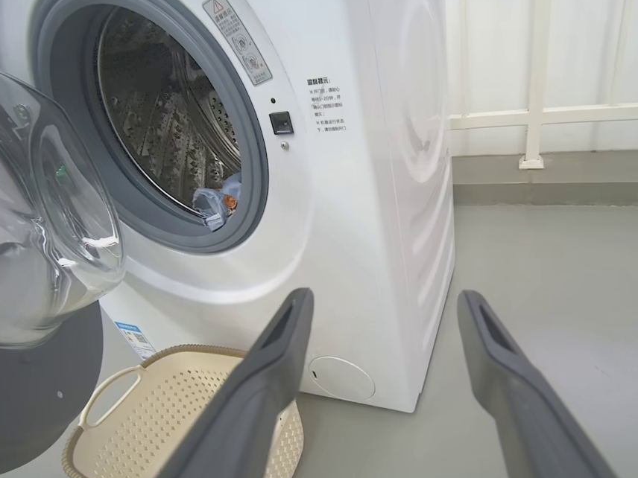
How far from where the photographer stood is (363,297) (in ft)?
1.335

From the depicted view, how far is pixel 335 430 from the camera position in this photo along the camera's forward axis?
20.86 inches

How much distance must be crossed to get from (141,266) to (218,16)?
39.3 centimetres

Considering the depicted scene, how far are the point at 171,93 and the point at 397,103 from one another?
46.2 centimetres

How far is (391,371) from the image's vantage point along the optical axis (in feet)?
1.485

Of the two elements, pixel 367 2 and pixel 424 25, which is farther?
pixel 424 25

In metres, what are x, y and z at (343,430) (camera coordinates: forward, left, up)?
(0.526, -0.035, -0.275)

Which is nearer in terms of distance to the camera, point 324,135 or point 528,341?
point 324,135

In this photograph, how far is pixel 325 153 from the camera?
0.337 metres

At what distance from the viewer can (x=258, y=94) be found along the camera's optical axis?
1.185 ft

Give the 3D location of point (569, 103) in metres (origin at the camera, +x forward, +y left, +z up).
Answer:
(0.894, -0.674, 0.368)

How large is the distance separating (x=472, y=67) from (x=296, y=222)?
830 mm

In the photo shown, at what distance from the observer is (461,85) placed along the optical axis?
977 mm

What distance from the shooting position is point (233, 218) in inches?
18.40

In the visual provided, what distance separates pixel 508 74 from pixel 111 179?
94.9cm

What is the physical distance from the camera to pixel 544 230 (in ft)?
2.664

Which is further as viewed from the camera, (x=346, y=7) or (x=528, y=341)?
(x=528, y=341)
